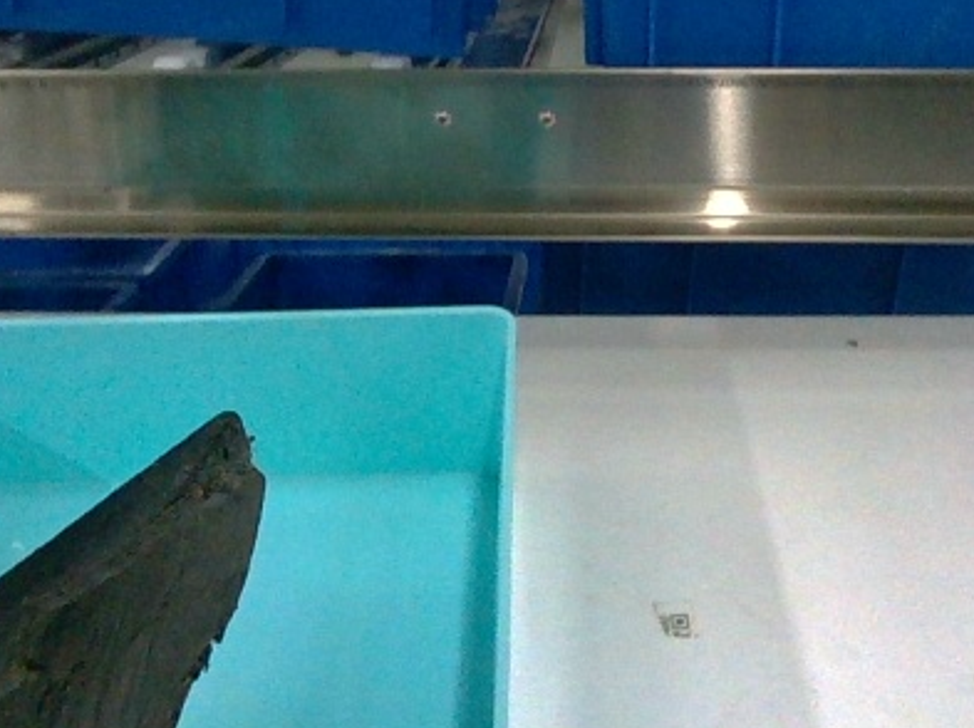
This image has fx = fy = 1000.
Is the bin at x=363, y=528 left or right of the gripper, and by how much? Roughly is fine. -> 0.12 metres to the left, roughly.
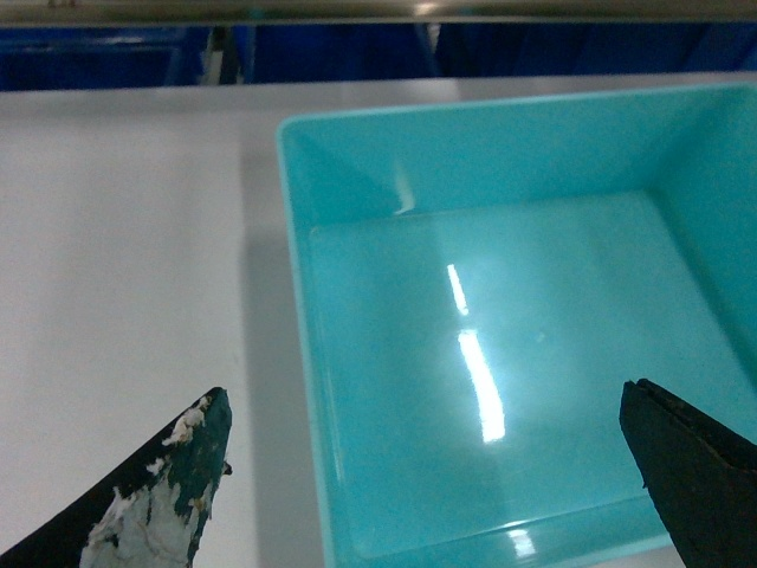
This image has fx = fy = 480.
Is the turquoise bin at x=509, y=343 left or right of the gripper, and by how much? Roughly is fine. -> 0.07 metres to the right, roughly.
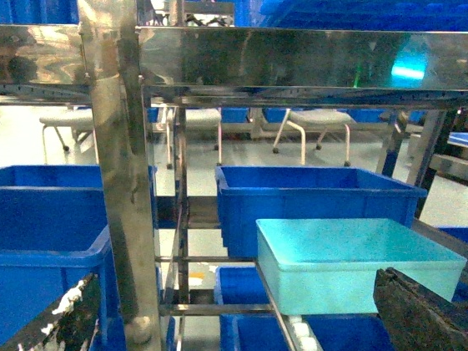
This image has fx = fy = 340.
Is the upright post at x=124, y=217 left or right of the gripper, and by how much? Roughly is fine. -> 0.08 metres to the left, roughly.
